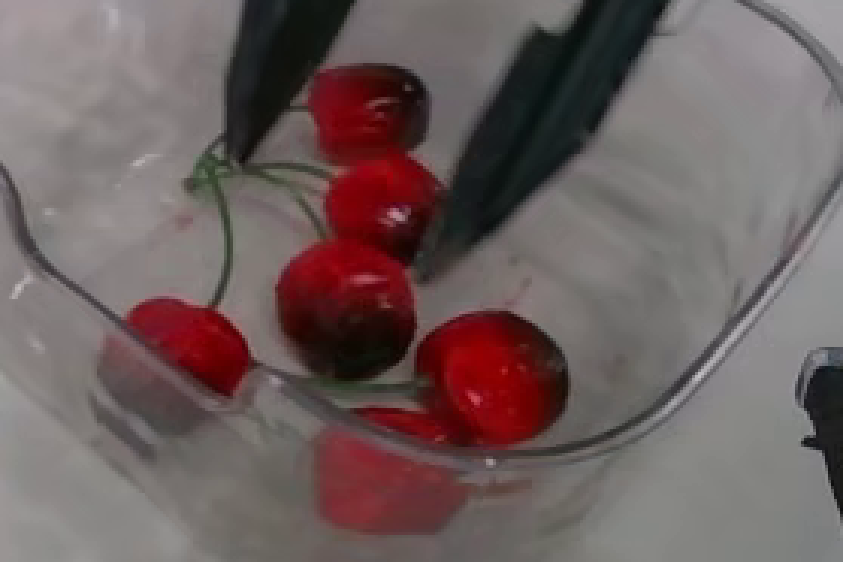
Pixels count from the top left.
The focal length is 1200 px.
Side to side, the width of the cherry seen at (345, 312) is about 2.9 cm.
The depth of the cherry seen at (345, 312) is 25.6 cm.
